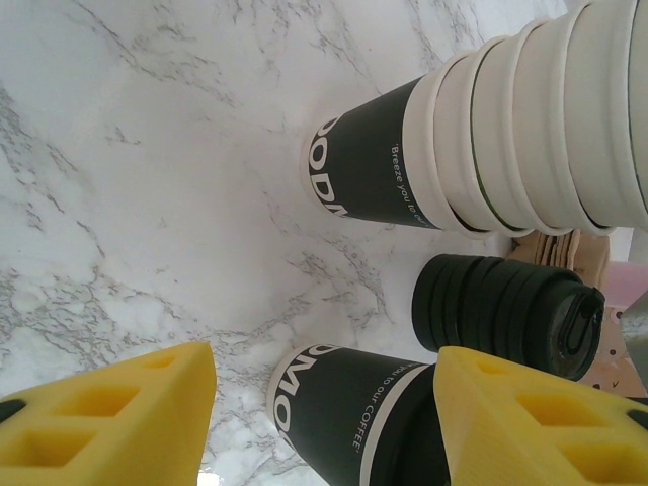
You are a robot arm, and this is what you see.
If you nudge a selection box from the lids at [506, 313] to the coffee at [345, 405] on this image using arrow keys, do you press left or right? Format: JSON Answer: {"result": "left"}
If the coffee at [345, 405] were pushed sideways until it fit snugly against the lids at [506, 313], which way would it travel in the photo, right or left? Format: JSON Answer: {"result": "right"}
